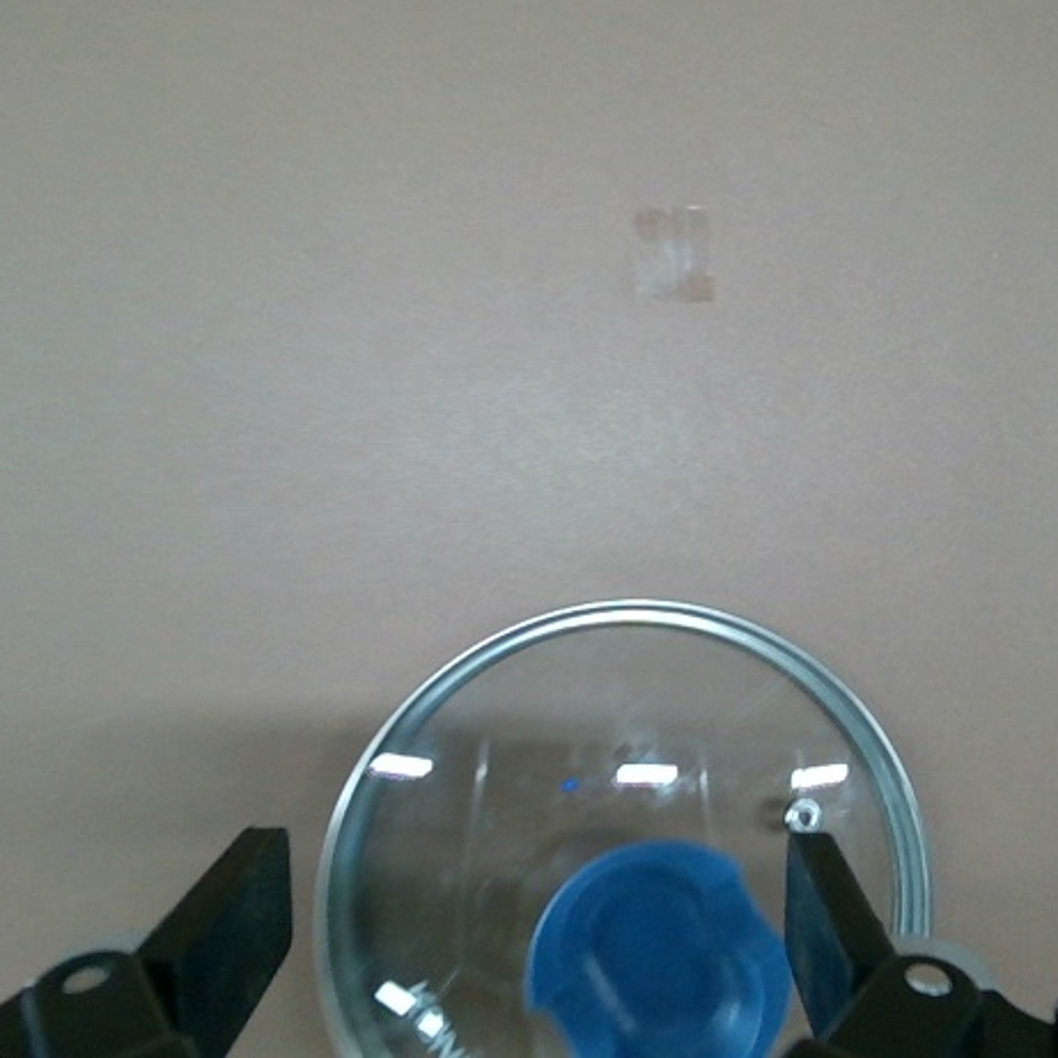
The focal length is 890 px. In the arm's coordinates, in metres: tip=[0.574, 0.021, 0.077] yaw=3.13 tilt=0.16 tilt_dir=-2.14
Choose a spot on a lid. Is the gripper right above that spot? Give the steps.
Lid: at (545, 714)
Spot straight below the gripper: (535, 754)
Offset right in the picture ≈ 0.003 m
Offset up in the picture ≈ 0.011 m
Picture right, in the arm's axes = (cos(yaw), sin(yaw)) = (cos(3.13), sin(3.13)) = (-1.000, 0.012)
Picture up, in the arm's axes = (-sin(yaw), cos(yaw)) = (-0.012, -1.000)
Move = offset right × picture right + offset up × picture up = 0.003 × (-1.000, 0.012) + 0.011 × (-0.012, -1.000) = (-0.003, -0.011) m
New position = tip + move = (0.574, 0.021) + (-0.003, -0.011) = (0.571, 0.010) m
Length of the move = √((-0.003)² + (-0.011)²) = 0.011 m
Lined up (within 0.02 m)? 0.011 < 0.02, so yes
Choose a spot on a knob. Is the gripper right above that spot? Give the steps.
Knob: at (659, 969)
Spot straight below the gripper: (535, 754)
Offset right in the picture ≈ 0.026 m
Offset up in the picture ≈ -0.038 m
Picture right, in the arm's axes = (cos(yaw), sin(yaw)) = (cos(3.13), sin(3.13)) = (-1.000, 0.012)
Picture up, in the arm's axes = (-sin(yaw), cos(yaw)) = (-0.012, -1.000)
Move = offset right × picture right + offset up × picture up = 0.026 × (-1.000, 0.012) + (-0.038) × (-0.012, -1.000) = (-0.026, 0.038) m
New position = tip + move = (0.574, 0.021) + (-0.026, 0.038) = (0.548, 0.059) m
Length of the move = √((-0.026)² + 0.038²) = 0.046 m
Lined up (within 0.02 m)? 0.046 ≥ 0.02, so no
